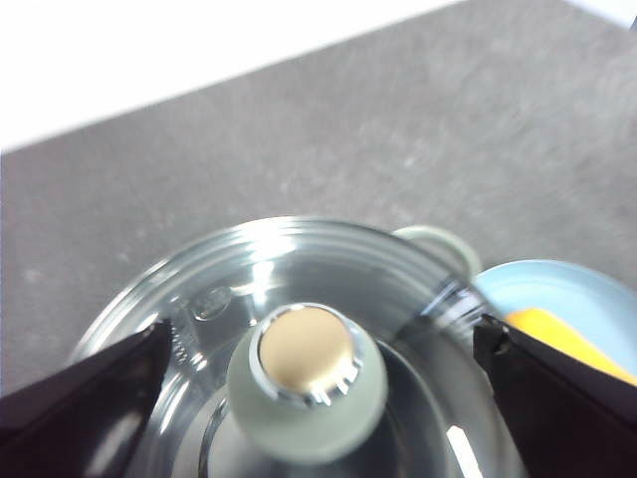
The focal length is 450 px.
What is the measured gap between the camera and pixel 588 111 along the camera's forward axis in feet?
2.038

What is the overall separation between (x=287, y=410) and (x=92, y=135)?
0.508 meters

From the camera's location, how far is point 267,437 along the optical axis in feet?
0.628

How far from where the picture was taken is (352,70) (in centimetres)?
67.9

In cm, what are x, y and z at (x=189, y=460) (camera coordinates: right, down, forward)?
(-8.7, 14.1, 29.0)

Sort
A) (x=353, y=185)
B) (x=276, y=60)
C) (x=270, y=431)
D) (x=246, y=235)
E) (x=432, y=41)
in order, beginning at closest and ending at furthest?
(x=270, y=431)
(x=246, y=235)
(x=353, y=185)
(x=276, y=60)
(x=432, y=41)

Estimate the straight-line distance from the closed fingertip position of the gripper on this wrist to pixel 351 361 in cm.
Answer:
6.0

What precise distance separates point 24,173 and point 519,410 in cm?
58.4

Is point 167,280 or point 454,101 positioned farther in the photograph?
point 454,101

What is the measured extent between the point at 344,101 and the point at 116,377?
0.576 meters

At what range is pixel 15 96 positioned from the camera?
514 millimetres

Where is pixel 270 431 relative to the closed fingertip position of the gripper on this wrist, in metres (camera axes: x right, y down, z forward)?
(-0.023, 0.054, 0.059)

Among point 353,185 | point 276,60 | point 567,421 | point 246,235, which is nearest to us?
point 567,421

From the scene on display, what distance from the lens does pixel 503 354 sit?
11.6 cm

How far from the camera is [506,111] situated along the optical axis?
2.029 ft

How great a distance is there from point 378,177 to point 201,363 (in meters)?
0.320

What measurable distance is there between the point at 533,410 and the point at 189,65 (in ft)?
2.050

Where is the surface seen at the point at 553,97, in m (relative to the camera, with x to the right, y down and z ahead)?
(0.321, -0.201, 0.641)

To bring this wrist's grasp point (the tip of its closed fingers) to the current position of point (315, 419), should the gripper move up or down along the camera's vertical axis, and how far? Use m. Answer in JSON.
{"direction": "down", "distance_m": 0.050}

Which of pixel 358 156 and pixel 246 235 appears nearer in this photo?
pixel 246 235

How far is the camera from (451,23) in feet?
2.548

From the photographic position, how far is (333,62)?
69.1 centimetres

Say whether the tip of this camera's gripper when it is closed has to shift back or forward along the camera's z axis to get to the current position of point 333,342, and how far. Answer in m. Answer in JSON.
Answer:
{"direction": "forward", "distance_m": 0.056}

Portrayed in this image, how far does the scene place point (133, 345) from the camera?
11.0 cm

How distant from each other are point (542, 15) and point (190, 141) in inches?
25.99

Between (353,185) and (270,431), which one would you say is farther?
(353,185)

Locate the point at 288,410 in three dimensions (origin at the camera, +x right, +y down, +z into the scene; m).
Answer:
(-0.016, 0.073, 0.193)
